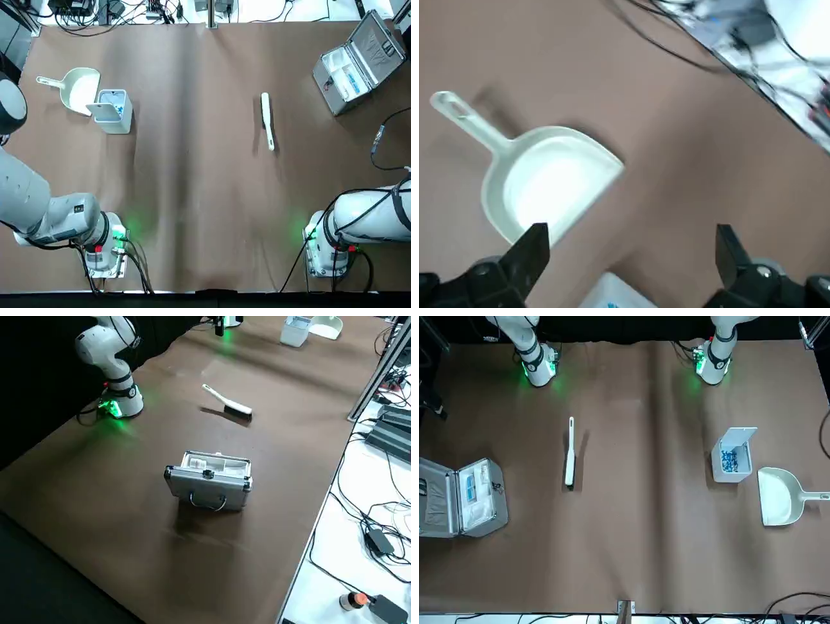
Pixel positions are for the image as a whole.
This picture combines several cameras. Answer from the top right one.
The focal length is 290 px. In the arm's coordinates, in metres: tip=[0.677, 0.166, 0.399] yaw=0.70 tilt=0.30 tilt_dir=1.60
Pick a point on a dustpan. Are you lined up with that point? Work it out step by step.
Dustpan: at (546, 184)
Going straight down, the gripper lands at: (609, 183)
Error right in the picture ≈ -0.117 m
Error up in the picture ≈ -0.001 m
Picture right, in the arm's axes = (cos(yaw), sin(yaw)) = (cos(0.70), sin(0.70)) = (0.765, 0.644)
Picture up, in the arm's axes = (-sin(yaw), cos(yaw)) = (-0.644, 0.765)
Move = error right × picture right + error up × picture up = -0.117 × (0.765, 0.644) + (-0.001) × (-0.644, 0.765) = (-0.089, -0.076) m
New position = tip + move = (0.677, 0.166) + (-0.089, -0.076) = (0.588, 0.090) m
Distance to move = √((-0.089)² + (-0.076)²) = 0.117 m
Lined up (within 0.02 m)? 0.117 ≥ 0.02, so no
